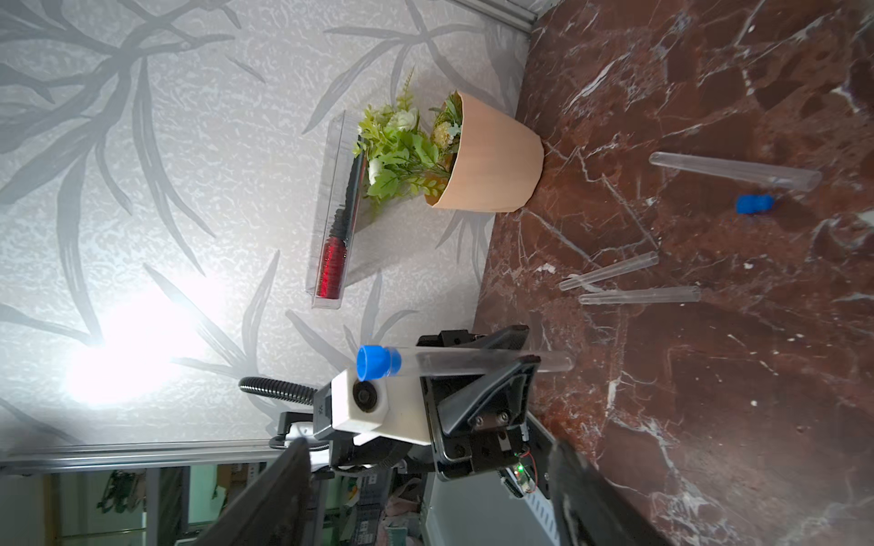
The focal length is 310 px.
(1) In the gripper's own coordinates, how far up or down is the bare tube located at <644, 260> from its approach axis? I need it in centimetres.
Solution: Move 6 centimetres down.
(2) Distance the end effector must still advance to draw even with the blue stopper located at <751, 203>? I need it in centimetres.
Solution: About 21 centimetres.
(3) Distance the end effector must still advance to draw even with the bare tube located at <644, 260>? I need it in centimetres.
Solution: About 27 centimetres.
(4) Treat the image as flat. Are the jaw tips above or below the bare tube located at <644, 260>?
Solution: The jaw tips appear below the bare tube located at <644, 260> in the image.
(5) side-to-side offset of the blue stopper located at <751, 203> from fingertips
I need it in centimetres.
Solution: Best guess: 29 centimetres to the right.
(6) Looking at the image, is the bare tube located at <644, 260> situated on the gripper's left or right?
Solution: Right, as far as I can tell.
